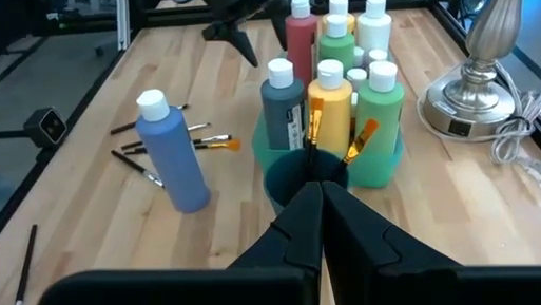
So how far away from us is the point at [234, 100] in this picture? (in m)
About 0.613 meters from the camera.

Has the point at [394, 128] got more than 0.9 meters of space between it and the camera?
no

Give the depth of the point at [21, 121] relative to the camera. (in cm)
The camera is 217.5 centimeters from the point at [21, 121].

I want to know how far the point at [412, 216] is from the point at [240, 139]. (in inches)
Best guess: 10.7 inches.

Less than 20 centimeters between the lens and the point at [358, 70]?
no

